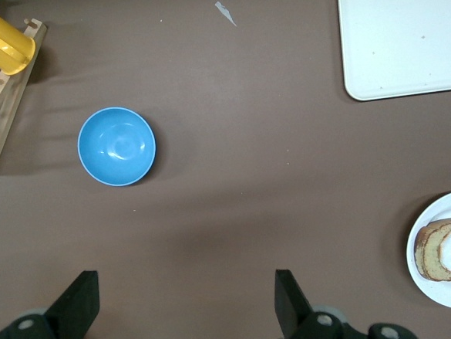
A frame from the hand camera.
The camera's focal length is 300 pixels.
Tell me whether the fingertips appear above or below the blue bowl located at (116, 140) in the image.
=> below
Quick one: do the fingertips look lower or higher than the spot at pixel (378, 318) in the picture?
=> higher
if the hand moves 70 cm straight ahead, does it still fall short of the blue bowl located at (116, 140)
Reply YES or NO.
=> NO
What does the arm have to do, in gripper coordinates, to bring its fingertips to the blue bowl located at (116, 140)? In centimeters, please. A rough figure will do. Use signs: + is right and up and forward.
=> (-16, 7, 39)
